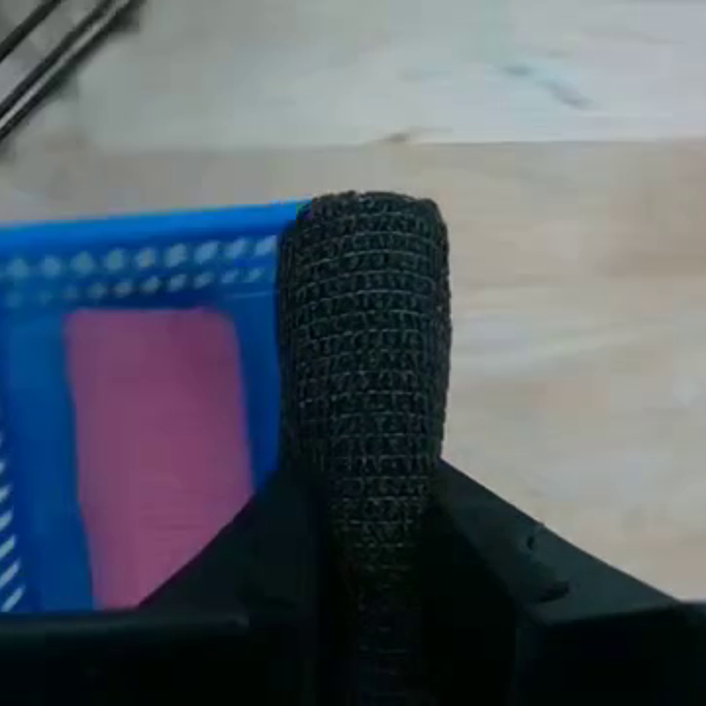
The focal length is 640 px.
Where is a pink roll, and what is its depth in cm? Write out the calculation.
Pixel: (153, 355)
Endpoints: (77, 461), (245, 446)
Size in the image = √((245 - 77)² + (461 - 446)²) = 169 px
Actual size ≈ 4.6 cm
Depth = focal length · actual size / size in the image = 640 · 4.6 / 169 = 17.4 cm
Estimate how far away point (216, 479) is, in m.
0.170
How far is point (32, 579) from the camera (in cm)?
18.3
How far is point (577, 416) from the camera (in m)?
0.223
